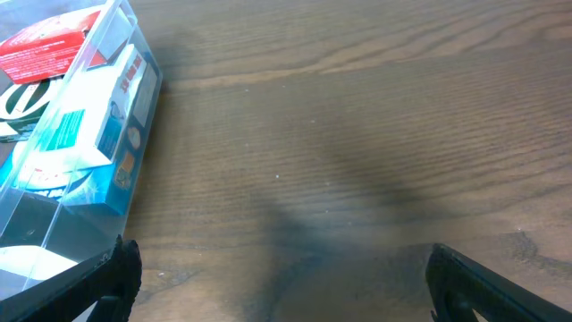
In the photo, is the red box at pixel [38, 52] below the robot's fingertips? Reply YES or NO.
NO.
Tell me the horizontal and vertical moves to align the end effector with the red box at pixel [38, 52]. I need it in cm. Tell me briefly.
Slide 19.5 cm to the left and 5.4 cm up.
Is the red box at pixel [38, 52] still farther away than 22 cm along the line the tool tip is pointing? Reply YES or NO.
NO.
